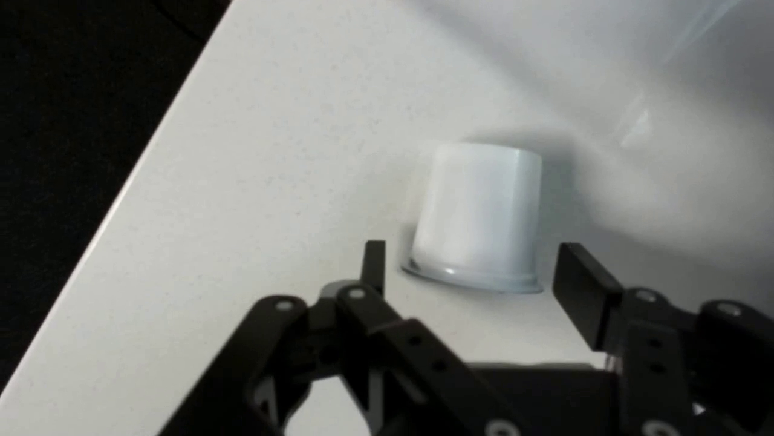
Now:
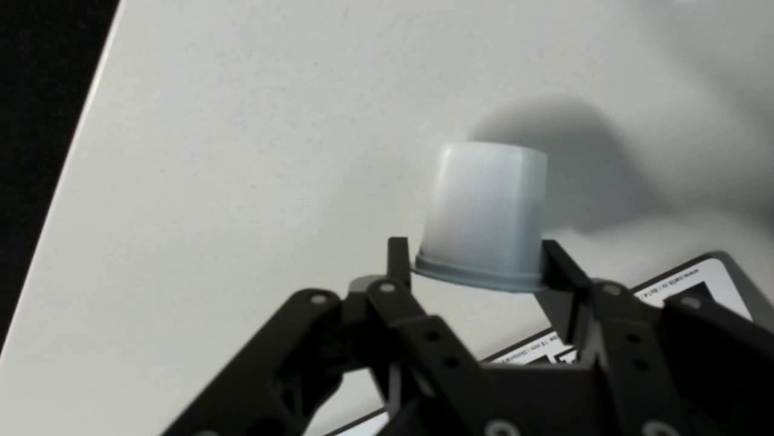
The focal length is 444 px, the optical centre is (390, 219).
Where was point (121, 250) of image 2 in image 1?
[108, 382]
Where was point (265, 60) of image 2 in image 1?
[285, 187]
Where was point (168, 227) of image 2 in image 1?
[164, 355]
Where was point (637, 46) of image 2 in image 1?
[618, 177]
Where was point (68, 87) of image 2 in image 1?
[50, 223]
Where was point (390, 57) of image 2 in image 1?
[401, 186]
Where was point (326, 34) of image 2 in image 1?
[344, 165]
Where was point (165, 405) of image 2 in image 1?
out of view
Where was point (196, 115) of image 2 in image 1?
[212, 238]
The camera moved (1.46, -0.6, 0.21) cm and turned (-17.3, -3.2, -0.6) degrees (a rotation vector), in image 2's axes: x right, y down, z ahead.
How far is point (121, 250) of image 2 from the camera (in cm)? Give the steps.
In image 1: (108, 382)
Lens distortion: small
Corrected for the turn = (108, 382) rotated by (17.3, 3.2, 0.6) degrees = (156, 236)
Disparity in x = 156 - 121 = 35 px
Pixels from centre = 156 - 390 = -234 px
Depth = (focal length × move right - pixels from centre × move ahead) / disparity = (444 × 1.46 - (-234) × 0.21) / 35 = (648.24 - (-49.14)) / 35 = 697.38 / 35 = 19.9 cm
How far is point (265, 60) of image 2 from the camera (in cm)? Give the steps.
In image 1: (285, 187)
Lens distortion: small
Corrected for the turn = (285, 187) rotated by (17.3, 3.2, 0.6) degrees = (306, 45)
Disparity in x = 306 - 265 = 41 px
Pixels from centre = 306 - 390 = -84 px
Depth = (focal length × move right - pixels from centre × move ahead) / disparity = (444 × 1.46 - (-84) × 0.21) / 41 = (648.24 - (-17.64)) / 41 = 665.88 / 41 = 16.2 cm
